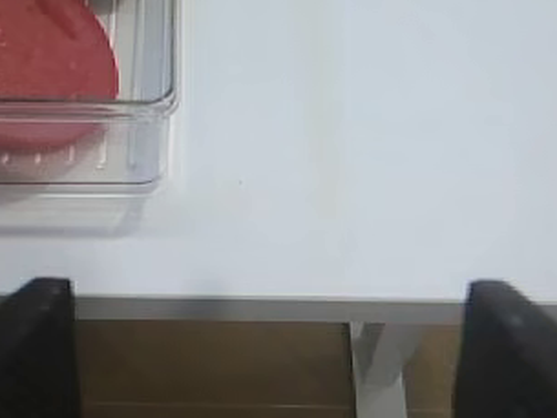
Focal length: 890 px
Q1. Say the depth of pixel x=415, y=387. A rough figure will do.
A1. Maybe 42in.

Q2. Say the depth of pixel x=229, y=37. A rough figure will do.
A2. Maybe 14in.

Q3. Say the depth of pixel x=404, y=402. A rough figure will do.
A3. Maybe 41in.

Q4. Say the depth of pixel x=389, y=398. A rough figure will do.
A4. Maybe 41in.

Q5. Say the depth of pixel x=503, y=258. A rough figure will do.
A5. Maybe 12in.

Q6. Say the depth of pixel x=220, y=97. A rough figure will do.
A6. Maybe 13in.

